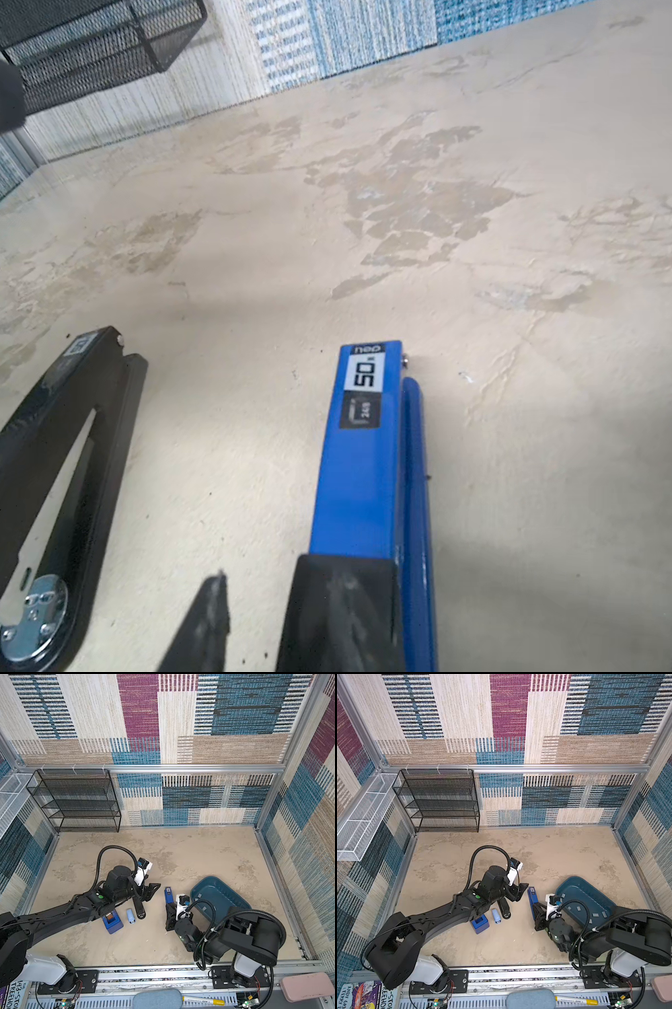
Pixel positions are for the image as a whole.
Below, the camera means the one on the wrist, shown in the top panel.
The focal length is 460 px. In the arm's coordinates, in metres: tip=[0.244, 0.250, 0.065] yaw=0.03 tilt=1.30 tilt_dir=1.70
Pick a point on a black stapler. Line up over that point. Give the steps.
Black stapler: pixel (32, 479)
Going straight down, the gripper lands at: (290, 624)
Offset right in the picture ~ -0.105 m
Offset up in the picture ~ 0.061 m
Picture right, in the arm's axes = (cos(yaw), sin(yaw)) = (cos(0.03), sin(0.03)) = (1.000, 0.030)
Picture up, in the arm's axes = (-sin(yaw), cos(yaw)) = (-0.030, 1.000)
Move = offset right * picture right + offset up * picture up = -0.105 * (1.000, 0.030) + 0.061 * (-0.030, 1.000) = (-0.107, 0.058) m
New position = tip + move = (0.244, 0.250) + (-0.107, 0.058) = (0.137, 0.308) m
Distance to move = sqrt((-0.107)**2 + 0.058**2) = 0.122 m
Lined up to begin with (within 0.02 m)? 0.122 >= 0.02, so no
